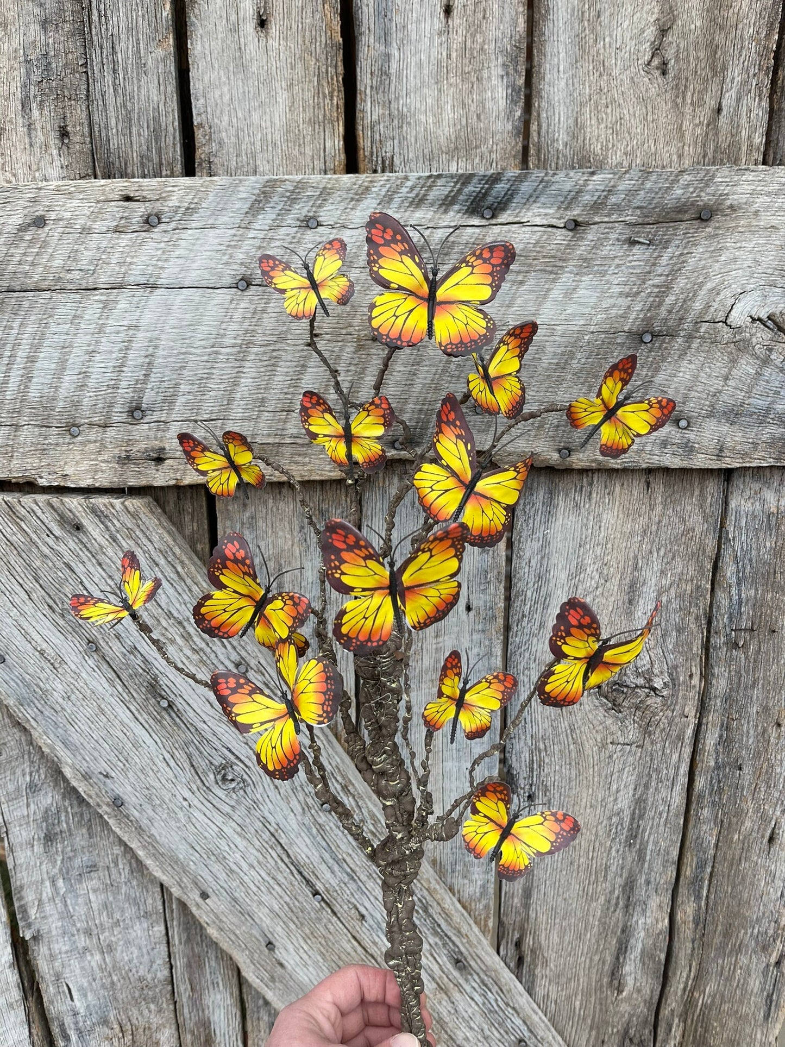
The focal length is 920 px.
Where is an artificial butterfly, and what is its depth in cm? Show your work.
Pixel: (467, 481)
Opposite edges: (437, 414), (498, 541)
Size in the image = sqrt((498 - 437)^2 + (541 - 414)^2) = 141 px
Real size: about 10.0 cm
Depth = focal length * real size / size in the image = 920 * 10.0 / 141 = 65.2 cm
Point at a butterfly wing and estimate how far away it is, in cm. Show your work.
Pixel: (397, 283)
Opposite edges: (384, 214), (406, 344)
Size in the image = sqrt((406 - 384)^2 + (344 - 214)^2) = 132 px
Real size: about 9.4 cm
Depth = focal length * real size / size in the image = 920 * 9.4 / 132 = 65.5 cm
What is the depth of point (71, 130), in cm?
95.9
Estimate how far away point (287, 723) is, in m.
0.659
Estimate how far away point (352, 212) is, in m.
0.929
